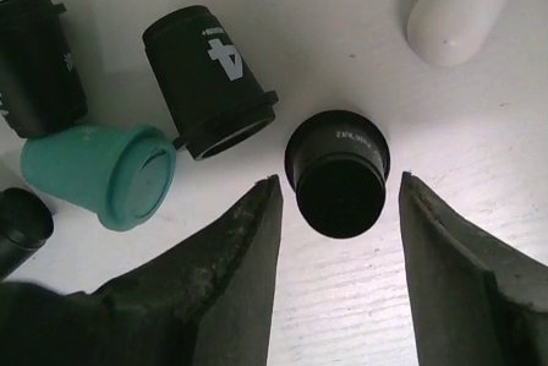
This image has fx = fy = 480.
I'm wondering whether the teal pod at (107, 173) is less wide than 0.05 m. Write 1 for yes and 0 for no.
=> 1
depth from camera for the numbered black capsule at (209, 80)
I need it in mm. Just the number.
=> 142
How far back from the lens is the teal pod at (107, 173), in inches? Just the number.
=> 5.8
